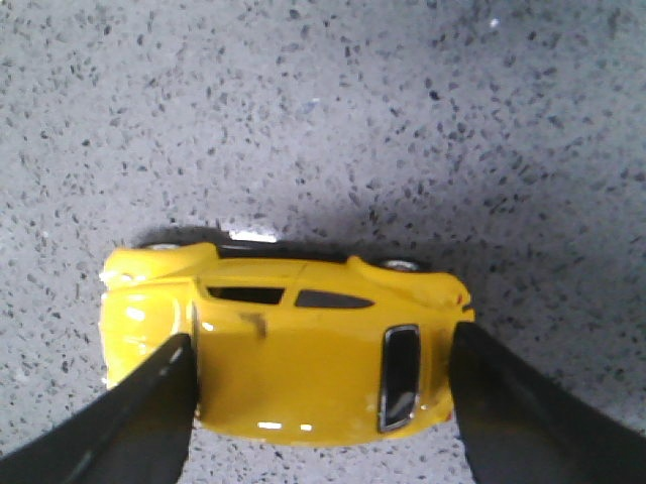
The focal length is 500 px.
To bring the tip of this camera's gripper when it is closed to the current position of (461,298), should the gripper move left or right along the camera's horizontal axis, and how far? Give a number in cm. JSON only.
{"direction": "right", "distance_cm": 3.2}

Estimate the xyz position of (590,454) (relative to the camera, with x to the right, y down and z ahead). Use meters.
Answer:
(0.035, 0.029, 0.065)

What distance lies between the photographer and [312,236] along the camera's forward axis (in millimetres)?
147

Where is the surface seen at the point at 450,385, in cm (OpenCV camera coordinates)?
(3.0, 3.6, 11.5)

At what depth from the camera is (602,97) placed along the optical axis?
13.0 centimetres

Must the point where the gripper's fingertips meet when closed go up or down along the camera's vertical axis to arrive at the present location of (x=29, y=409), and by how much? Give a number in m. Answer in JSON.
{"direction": "down", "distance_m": 0.029}

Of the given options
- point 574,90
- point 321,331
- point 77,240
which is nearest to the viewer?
point 321,331

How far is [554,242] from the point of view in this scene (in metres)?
0.14

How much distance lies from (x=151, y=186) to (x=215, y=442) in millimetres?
84

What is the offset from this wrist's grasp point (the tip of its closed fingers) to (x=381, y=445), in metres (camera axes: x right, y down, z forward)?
(0.016, 0.034, 0.037)

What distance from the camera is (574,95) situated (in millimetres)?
131

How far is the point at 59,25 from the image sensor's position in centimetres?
14.8

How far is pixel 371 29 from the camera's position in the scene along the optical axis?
13.6 centimetres

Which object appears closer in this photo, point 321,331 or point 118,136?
point 321,331

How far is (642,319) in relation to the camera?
0.450 feet

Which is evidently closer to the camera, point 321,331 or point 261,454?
point 321,331

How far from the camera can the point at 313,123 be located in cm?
14.2

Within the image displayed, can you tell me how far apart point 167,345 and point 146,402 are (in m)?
0.02

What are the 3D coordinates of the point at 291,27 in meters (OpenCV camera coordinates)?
(-0.008, -0.056, 0.139)

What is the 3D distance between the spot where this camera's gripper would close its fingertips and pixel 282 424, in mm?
17

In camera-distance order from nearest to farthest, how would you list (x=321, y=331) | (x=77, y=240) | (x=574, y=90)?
1. (x=321, y=331)
2. (x=574, y=90)
3. (x=77, y=240)

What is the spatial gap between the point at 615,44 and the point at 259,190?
102 mm

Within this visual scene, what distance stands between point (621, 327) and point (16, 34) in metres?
0.20

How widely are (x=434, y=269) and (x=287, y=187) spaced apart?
0.161 feet

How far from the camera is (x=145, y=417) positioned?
0.275 feet

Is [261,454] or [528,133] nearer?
[528,133]

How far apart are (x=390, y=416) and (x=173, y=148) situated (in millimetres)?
97
